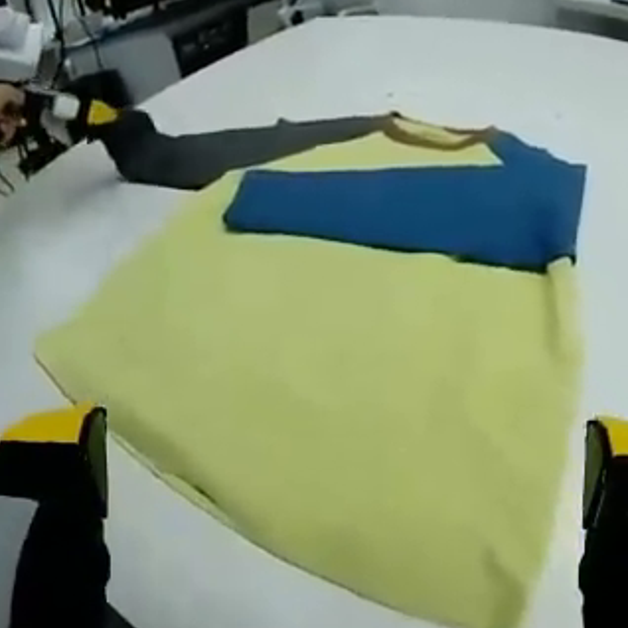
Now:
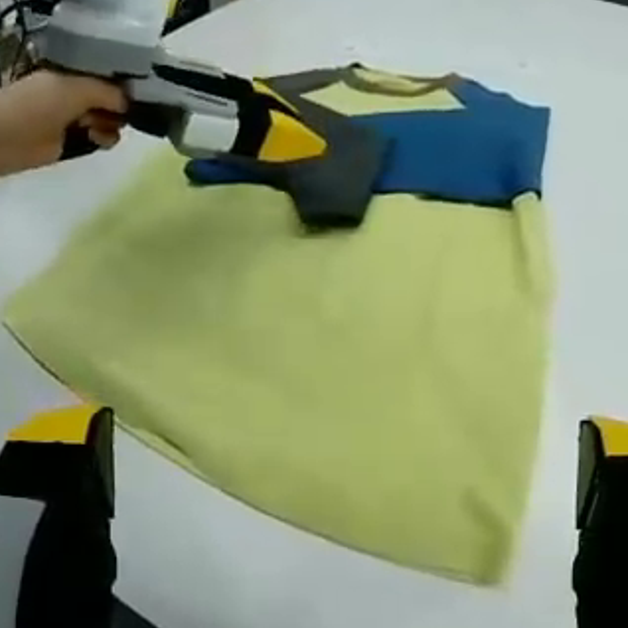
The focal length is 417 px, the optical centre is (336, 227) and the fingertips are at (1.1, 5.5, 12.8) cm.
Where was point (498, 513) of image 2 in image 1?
[514, 570]
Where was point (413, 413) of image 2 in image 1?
[438, 474]
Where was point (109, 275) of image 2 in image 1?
[144, 317]
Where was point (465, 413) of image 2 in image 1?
[487, 475]
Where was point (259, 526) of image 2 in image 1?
[280, 573]
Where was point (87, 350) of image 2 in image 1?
[120, 393]
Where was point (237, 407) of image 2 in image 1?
[266, 459]
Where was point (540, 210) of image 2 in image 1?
[573, 275]
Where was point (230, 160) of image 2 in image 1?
[267, 209]
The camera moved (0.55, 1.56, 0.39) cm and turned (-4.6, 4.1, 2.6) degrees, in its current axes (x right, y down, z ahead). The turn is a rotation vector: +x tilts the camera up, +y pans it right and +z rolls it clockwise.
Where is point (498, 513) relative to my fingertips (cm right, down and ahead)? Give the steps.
Match in image 1: (514, 570)
Lens distortion: too large to triangulate
Depth: about 13.5 cm
Right of the camera: about 6.8 cm
Down from the camera: about 12.0 cm
Offset = (right, down, depth) - fingertips = (6.8, 12.0, 13.5) - (1.1, 5.5, 12.8) = (5.7, 6.5, 0.7) cm
Between the fingers? no
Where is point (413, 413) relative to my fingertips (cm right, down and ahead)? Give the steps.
Match in image 1: (438, 474)
Lens distortion: too large to triangulate
Depth: about 18.0 cm
Right of the camera: about 3.6 cm
Down from the camera: about 8.8 cm
Offset = (right, down, depth) - fingertips = (3.6, 8.8, 18.0) - (1.1, 5.5, 12.8) = (2.5, 3.3, 5.2) cm
Between the fingers? no
